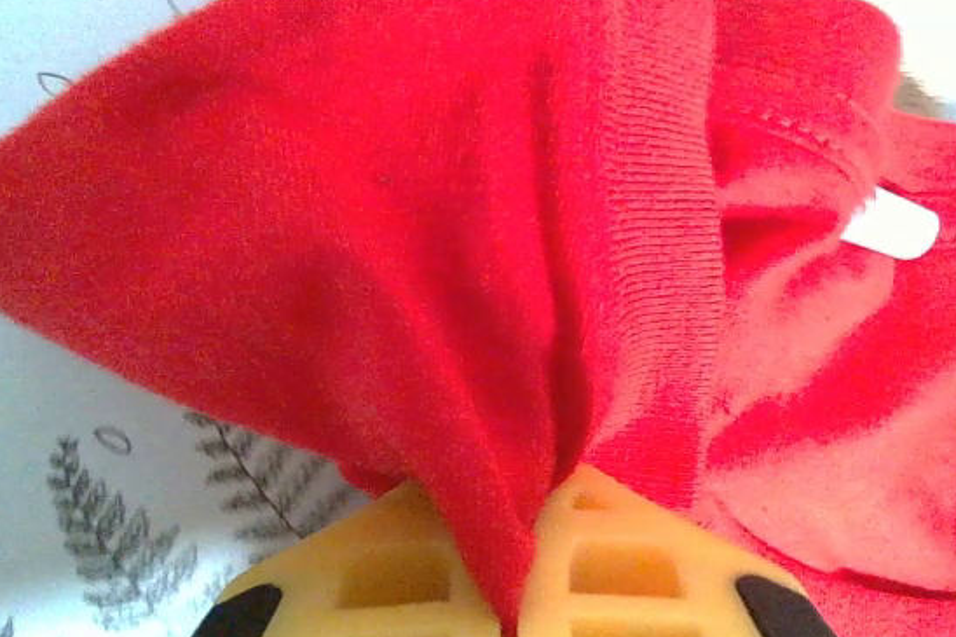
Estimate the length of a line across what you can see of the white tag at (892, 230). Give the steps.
Physical size ≈ 1.1 cm
Edge pixels: (882, 253), (906, 199)
Size in pixels = sqrt((906 - 882)^2 + (253 - 199)^2) = 59 px
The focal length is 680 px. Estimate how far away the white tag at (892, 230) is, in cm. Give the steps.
Distance from the camera = focal length * physical size / size in pixels = 680 * 1.1 / 59 = 12.7 cm
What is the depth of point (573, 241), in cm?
7.8
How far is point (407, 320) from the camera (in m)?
0.074
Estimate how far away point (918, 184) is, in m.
0.135
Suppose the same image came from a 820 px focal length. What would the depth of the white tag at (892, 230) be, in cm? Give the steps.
Distance from the camera = focal length * physical size / size in pixels = 820 * 1.1 / 59 = 15.3 cm
